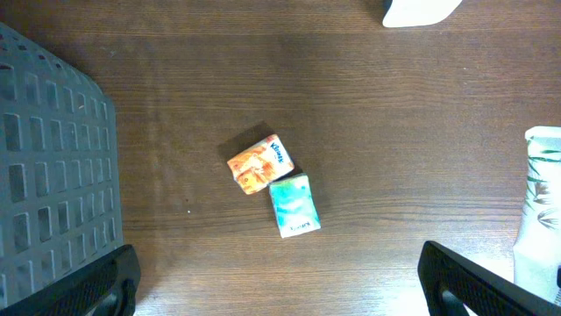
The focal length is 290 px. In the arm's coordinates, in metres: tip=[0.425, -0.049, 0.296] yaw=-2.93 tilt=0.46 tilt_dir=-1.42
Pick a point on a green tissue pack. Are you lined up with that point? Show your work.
Green tissue pack: pixel (294, 206)
Where the gripper would land: (273, 184)
Error right in the picture: about 0.027 m
Error up in the picture: about -0.028 m
Picture right, in the arm's axes = (cos(yaw), sin(yaw)) = (cos(-2.93), sin(-2.93)) = (-0.978, -0.210)
Picture up, in the arm's axes = (-sin(yaw), cos(yaw)) = (0.210, -0.978)
Move = error right * picture right + error up * picture up = 0.027 * (-0.978, -0.210) + (-0.028) * (0.210, -0.978) = (-0.032, 0.022) m
Target = tip + move = (0.425, -0.049) + (-0.032, 0.022) = (0.393, -0.027) m
Length of the move = sqrt((-0.032)^2 + 0.022^2) = 0.039 m
Lined up (within 0.02 m)? 0.039 >= 0.02, so no
